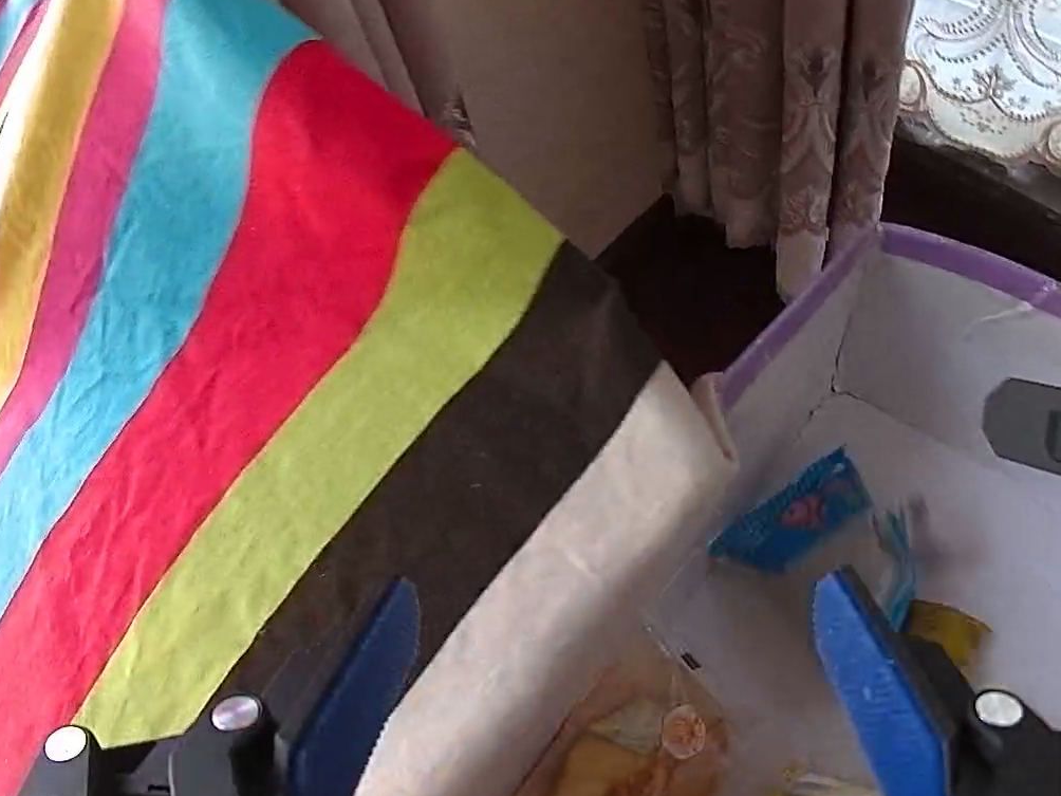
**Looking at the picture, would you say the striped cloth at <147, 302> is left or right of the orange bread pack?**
Left

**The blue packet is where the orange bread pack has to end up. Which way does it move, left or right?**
Right

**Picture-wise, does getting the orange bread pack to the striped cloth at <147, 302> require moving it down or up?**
Up

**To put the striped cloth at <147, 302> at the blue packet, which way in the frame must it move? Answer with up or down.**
Down

